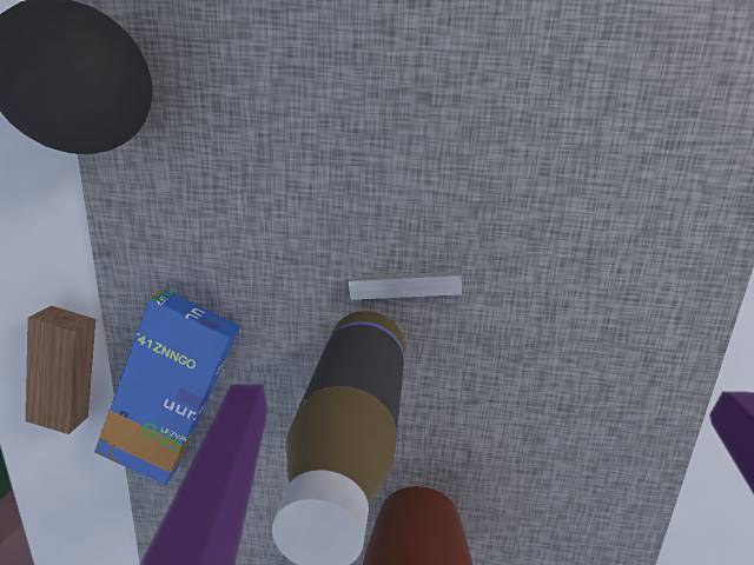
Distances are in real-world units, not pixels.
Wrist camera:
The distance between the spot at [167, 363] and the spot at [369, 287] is 12.6 cm.
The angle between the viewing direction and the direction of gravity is 20 deg.
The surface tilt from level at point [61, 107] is 34 deg.
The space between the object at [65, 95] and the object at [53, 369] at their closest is 10.8 cm.
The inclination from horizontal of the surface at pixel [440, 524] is 83 deg.
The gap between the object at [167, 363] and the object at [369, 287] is 7.0 cm.
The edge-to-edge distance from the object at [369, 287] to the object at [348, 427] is 1.0 cm.
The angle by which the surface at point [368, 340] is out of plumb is 0 deg.
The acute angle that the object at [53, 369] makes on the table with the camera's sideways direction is 74 deg.
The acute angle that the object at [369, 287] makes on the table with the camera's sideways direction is 5 deg.
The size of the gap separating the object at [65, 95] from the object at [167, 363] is 7.9 cm.
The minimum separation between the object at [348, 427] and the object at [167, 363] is 5.3 cm.
